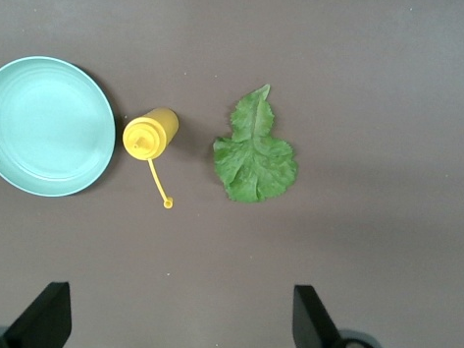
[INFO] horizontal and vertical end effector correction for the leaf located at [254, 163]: right by 8 centimeters, up by 0 centimeters
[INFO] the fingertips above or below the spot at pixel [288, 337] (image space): above
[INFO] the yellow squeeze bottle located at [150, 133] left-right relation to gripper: left
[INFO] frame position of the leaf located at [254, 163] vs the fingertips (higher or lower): higher
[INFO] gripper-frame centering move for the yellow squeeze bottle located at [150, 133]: left by 5 centimeters, up by 5 centimeters
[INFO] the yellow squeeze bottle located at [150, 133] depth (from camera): 40 centimeters
